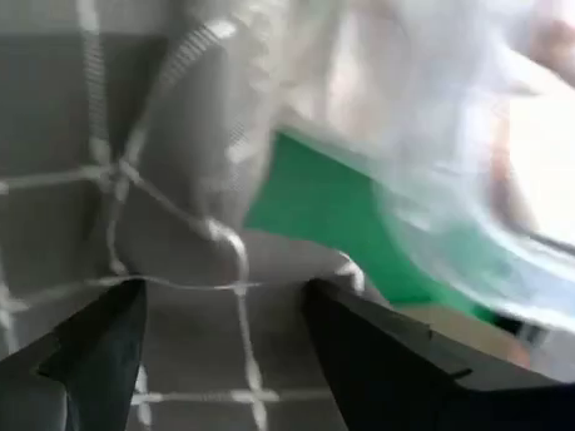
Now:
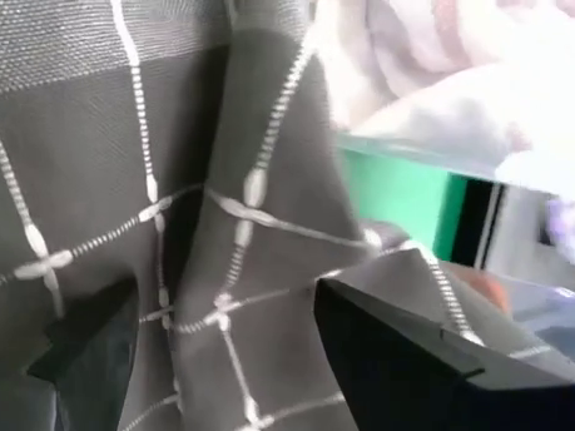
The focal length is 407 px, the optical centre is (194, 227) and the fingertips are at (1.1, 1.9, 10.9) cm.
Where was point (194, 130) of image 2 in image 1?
[128, 99]
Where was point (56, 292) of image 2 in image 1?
out of view
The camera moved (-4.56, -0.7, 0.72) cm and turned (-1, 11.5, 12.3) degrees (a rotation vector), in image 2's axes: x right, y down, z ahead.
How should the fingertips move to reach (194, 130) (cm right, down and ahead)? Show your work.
In image 1: (128, 99)
Lens distortion: small
Without the rotation = (128, 99) rotated by (1, -11.5, -12.3) degrees = (11, 110)
Parallax in x = 11 - 194 = -183 px
Pixels from centre = 11 - 194 = -183 px
Depth = (focal length * move right - pixels from centre * move ahead) / parallax = (407 * (-4.56) - (-183) * 0.72) / (-183) = (-1855.92 - (-131.76)) / (-183) = -1724.16 / (-183) = 9.4 cm
Right of the camera = (x - centre x) * depth / focal length = (194 - 194) * 9.4 / 407 = 0.0 cm
Down from the camera = (y - centre y) * depth / focal length = (130 - 227) * 9.4 / 407 = -2.2 cm
Offset = (right, down, depth) - fingertips = (0.0, -2.2, 9.4) - (1.1, 1.9, 10.9) = (-1.1, -4.1, -1.5) cm
Between the fingers? no
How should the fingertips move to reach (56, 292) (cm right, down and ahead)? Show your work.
In image 1: out of view, so can't triangulate
Depth ~ 9.0 cm
Right of the camera = (x - centre x) * depth / focal length = (56 - 194) * 9.0 / 407 = -3.1 cm
Down from the camera = (y - centre y) * depth / focal length = (292 - 227) * 9.0 / 407 = 1.4 cm
Offset = (right, down, depth) - fingertips = (-3.1, 1.4, 9.0) - (1.1, 1.9, 10.9) = (-4.2, -0.5, -1.9) cm
Between the fingers? maybe
